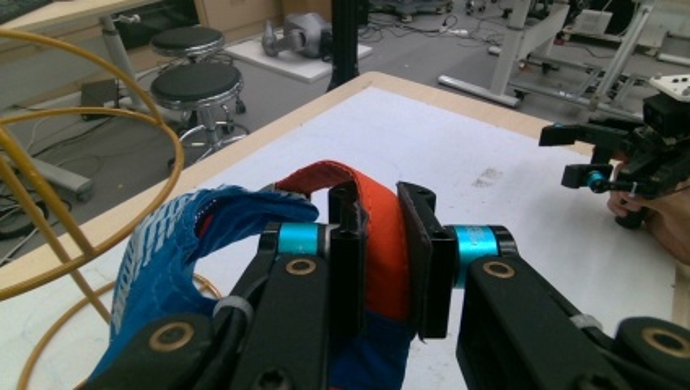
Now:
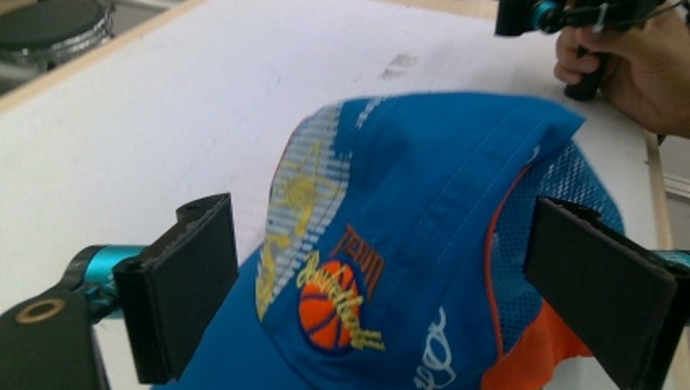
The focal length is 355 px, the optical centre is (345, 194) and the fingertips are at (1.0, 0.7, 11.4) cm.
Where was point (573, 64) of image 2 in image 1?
[620, 204]
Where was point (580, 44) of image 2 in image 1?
[622, 198]
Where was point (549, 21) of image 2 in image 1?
[597, 186]
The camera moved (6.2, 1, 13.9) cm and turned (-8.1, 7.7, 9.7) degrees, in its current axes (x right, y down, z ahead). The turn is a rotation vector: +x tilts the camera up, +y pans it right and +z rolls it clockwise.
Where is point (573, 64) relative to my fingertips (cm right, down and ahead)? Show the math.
Match in image 1: (620, 204)
Lens distortion: small
With the camera's turn undone = (620, 204) rotated by (8.1, -7.7, -9.7) degrees = (548, 116)
Shift in y = 116 - 64 = 52 px
Pixels from centre = 116 - 194 = -78 px
Depth = (focal length * move down - pixels from centre * move ahead) / shift = (355 * 1 - (-78) * 13.9) / 52 = (355 - (-1084.2)) / 52 = 1439.2 / 52 = 27.7 cm
Right of the camera: about 18.1 cm
Down from the camera: about -10.4 cm
From the fingertips = (right, down, depth) - fingertips = (18.1, -10.4, 27.7) - (1.0, 0.7, 11.4) = (17.1, -11.1, 16.3) cm
Between the fingers? no
